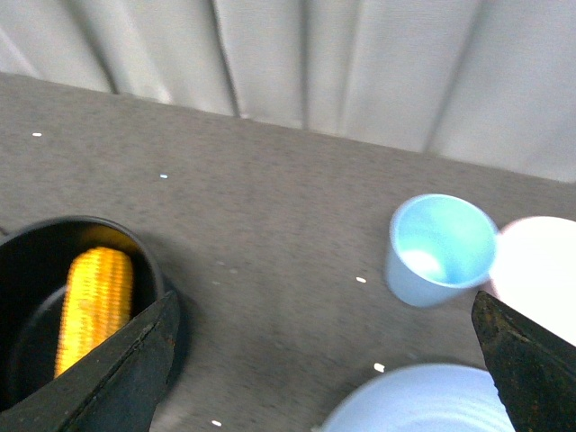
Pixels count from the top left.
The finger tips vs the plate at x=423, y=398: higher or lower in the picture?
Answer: The finger tips are higher in the picture.
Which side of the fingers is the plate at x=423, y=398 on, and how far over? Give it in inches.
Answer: 3.6 in right, more or less.
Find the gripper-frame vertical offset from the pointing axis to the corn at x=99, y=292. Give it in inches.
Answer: The gripper should go 5.0 in down.
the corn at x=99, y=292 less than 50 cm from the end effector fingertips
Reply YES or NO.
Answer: YES.
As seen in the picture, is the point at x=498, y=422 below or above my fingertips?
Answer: The point at x=498, y=422 appears below the fingertips in the picture.
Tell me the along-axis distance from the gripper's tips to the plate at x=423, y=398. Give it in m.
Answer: It's 0.085 m.
